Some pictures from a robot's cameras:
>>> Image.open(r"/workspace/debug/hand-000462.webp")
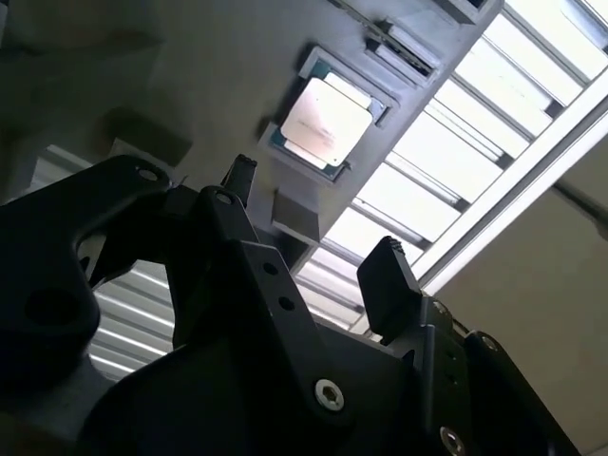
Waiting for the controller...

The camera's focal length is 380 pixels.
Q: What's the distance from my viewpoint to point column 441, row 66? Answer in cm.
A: 19.0 cm.
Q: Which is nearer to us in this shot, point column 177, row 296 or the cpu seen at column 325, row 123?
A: Point column 177, row 296.
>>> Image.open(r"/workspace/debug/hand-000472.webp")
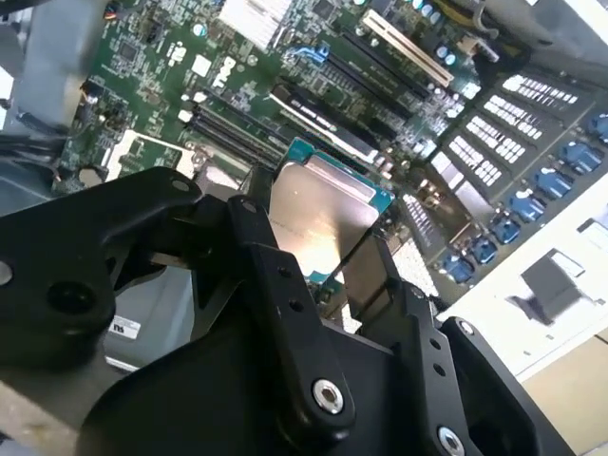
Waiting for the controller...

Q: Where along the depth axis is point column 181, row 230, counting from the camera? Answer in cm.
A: 10.4 cm.
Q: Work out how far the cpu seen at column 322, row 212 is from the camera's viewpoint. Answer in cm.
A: 14.1 cm.
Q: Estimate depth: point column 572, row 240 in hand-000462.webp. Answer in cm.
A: 81.3 cm.
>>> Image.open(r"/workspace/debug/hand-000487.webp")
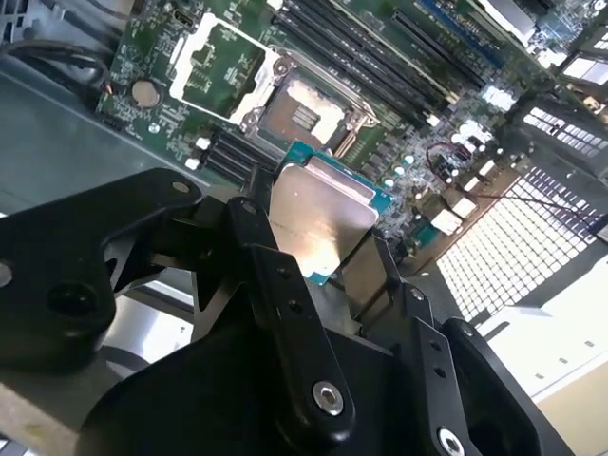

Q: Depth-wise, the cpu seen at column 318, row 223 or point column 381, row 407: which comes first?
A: Point column 381, row 407.
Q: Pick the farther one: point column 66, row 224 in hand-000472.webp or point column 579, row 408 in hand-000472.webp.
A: Point column 579, row 408 in hand-000472.webp.
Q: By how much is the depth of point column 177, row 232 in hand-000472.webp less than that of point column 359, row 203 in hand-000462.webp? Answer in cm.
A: 16.1 cm.
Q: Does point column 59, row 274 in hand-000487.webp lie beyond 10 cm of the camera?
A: No.
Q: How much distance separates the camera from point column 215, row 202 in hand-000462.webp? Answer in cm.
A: 10.1 cm.
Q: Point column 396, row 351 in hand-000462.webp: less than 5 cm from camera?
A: No.
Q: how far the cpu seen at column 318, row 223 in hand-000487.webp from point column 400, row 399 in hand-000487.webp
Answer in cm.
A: 7.8 cm.
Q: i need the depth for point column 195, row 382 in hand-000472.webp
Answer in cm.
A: 6.3 cm.
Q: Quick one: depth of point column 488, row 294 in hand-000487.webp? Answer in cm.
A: 26.9 cm.
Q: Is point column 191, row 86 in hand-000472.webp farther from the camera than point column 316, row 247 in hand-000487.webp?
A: Yes.
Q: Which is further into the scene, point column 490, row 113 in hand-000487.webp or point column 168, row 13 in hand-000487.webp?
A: Point column 490, row 113 in hand-000487.webp.
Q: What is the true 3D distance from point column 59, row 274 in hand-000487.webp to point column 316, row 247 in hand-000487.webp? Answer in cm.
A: 10.0 cm.
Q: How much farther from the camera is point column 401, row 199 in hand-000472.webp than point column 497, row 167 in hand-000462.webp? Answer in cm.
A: 10.7 cm.
